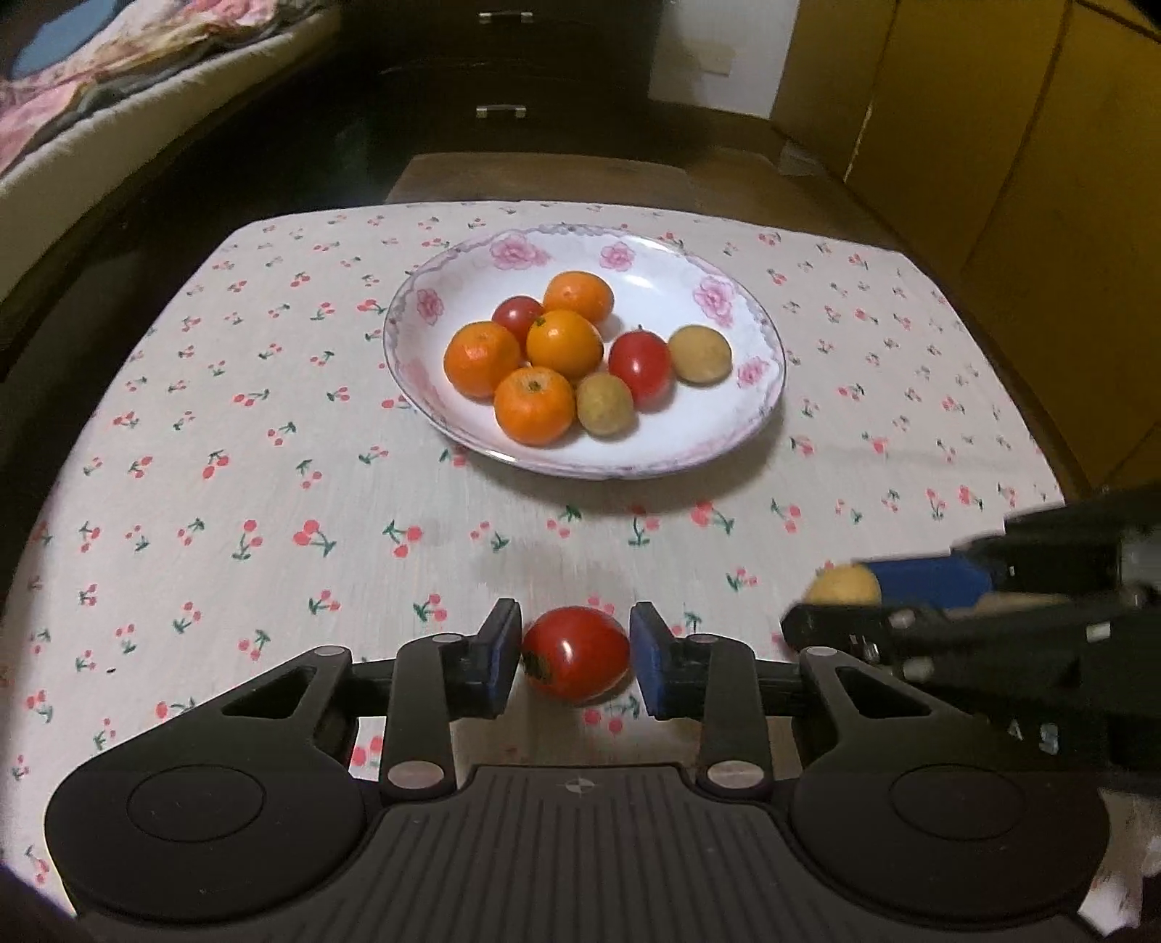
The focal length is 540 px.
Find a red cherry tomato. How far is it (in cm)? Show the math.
Position in the image: (638, 358)
Endpoints: (620, 336), (665, 392)
Size in pixels = √((665 - 620)² + (392 - 336)²) = 72 px
True size ≈ 3.3 cm
Depth = focal length · true size / size in pixels = 540 · 3.3 / 72 = 24.8 cm
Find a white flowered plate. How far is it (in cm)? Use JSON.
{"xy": [667, 289], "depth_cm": 29.1}
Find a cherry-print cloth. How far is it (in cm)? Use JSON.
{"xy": [252, 502], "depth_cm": 20.1}
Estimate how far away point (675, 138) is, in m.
1.238
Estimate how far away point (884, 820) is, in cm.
4.7
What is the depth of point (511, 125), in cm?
86.5
